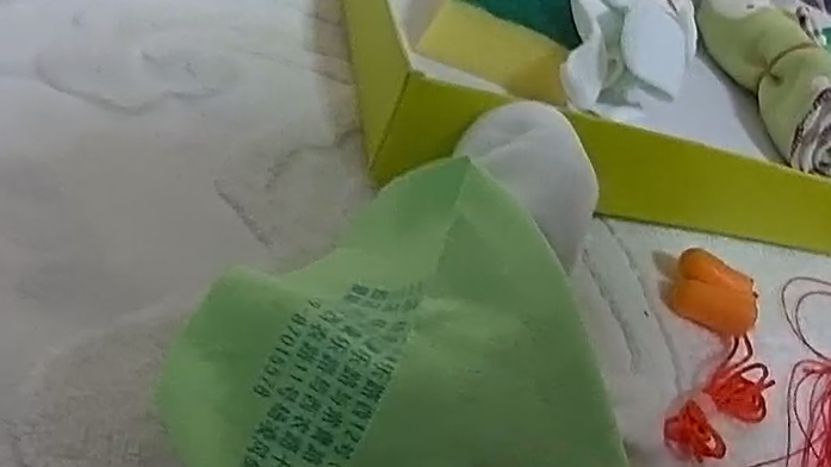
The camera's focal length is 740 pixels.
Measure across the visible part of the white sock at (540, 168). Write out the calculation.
Real size ≈ 3.5 cm
Edges: (486, 112), (591, 219)
Size in pixels = √((591 − 486)² + (219 − 112)²) = 150 px
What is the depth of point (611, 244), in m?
0.208
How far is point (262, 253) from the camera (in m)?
0.168
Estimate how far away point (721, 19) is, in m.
0.295
